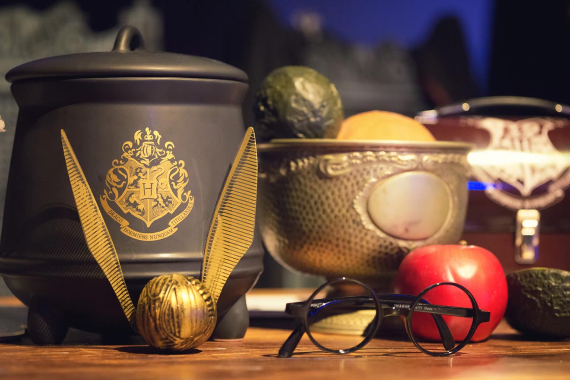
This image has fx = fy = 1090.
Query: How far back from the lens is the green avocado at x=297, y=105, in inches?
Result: The green avocado at x=297, y=105 sits about 33.5in away.
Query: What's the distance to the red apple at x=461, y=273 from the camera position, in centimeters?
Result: I'd say 79.2cm.
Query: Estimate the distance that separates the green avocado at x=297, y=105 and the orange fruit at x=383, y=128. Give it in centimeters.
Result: I get 7.5cm.
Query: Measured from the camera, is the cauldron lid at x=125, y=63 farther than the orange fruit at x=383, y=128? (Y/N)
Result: N.
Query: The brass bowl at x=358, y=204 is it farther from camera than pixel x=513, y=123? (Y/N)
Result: N.
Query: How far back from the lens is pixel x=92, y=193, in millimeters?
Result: Maybe 741mm.
